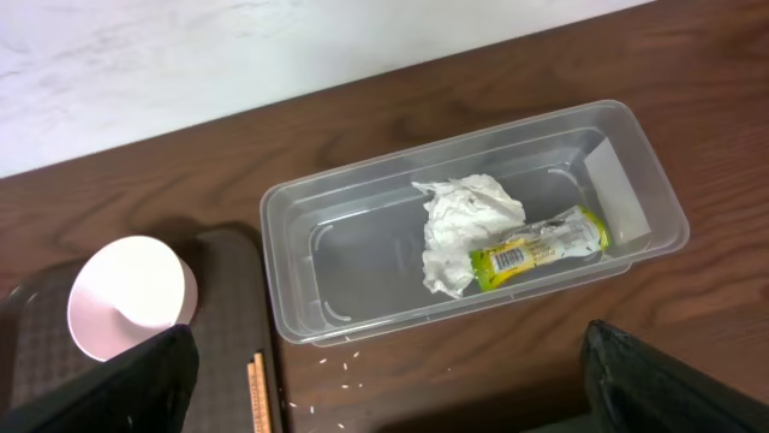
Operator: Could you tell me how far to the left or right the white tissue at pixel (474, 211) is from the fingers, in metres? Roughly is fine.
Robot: 0.09 metres to the right
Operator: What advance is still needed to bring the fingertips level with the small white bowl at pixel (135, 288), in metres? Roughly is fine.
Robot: 0.27 metres
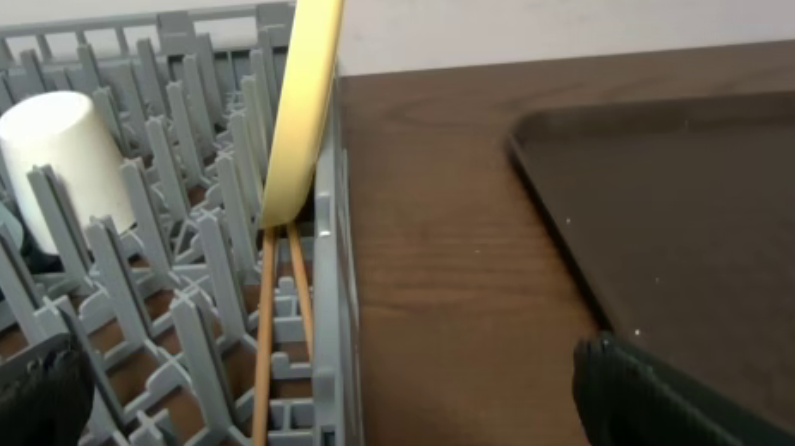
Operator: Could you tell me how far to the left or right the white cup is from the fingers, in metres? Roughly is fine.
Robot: 0.16 metres to the left
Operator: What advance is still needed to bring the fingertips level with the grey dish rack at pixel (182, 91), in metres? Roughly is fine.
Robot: 0.31 metres
